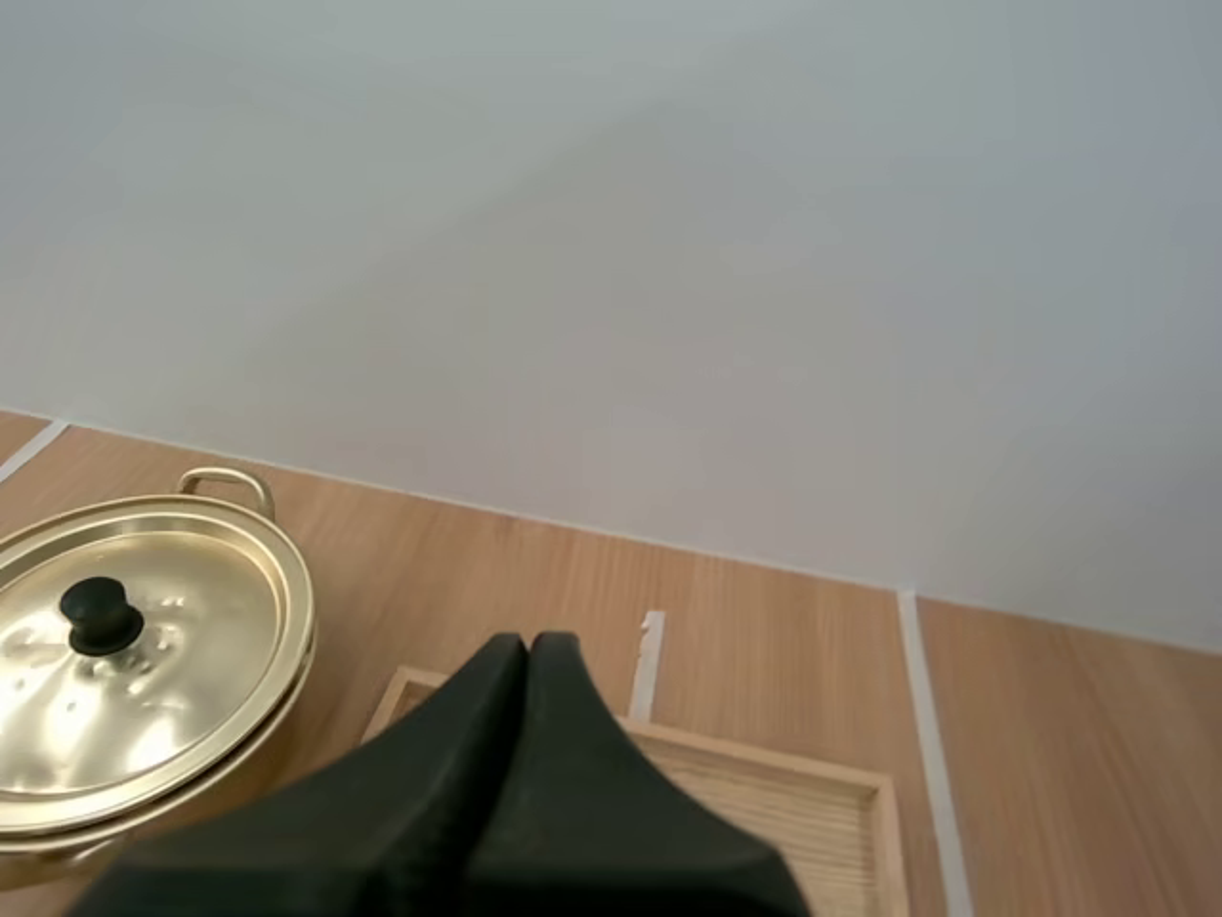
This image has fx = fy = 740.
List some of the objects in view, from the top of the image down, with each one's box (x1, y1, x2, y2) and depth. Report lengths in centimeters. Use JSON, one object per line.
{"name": "gold metal pot", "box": [0, 468, 315, 888], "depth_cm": 32.2}
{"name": "wooden tray", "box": [363, 667, 909, 917], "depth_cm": 36.2}

